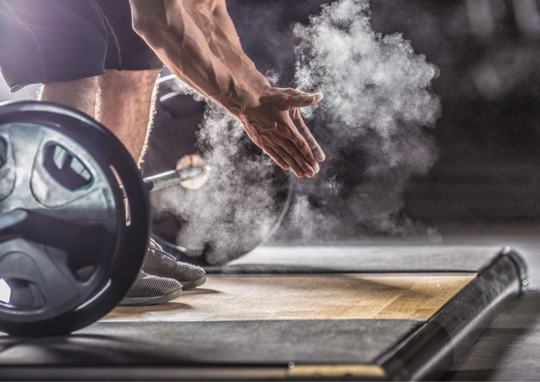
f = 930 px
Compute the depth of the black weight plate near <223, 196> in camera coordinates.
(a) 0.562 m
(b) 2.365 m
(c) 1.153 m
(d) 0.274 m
b
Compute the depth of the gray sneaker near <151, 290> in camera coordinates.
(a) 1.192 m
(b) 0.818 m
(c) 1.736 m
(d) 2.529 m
c
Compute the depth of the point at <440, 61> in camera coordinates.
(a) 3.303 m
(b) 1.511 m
a
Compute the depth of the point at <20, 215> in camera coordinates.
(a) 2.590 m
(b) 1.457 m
b
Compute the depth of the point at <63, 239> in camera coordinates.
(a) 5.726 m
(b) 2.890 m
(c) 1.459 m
c
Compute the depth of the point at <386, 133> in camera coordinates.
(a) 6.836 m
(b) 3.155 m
b
